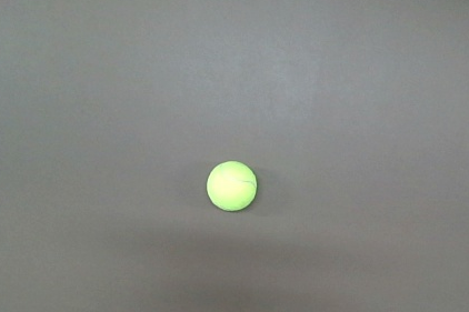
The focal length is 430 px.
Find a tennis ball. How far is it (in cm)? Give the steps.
Position in the image: (232, 185)
Opposite edges: (206, 186), (257, 186)
Size in the image = 257 − 206 = 51 px
Actual size ≈ 6.7 cm
Depth = focal length × actual size ÷ size in the image = 430 × 6.7 ÷ 51 = 56.5 cm
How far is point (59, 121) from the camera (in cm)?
59.7
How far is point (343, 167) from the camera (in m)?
0.611
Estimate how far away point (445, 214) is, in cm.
62.0
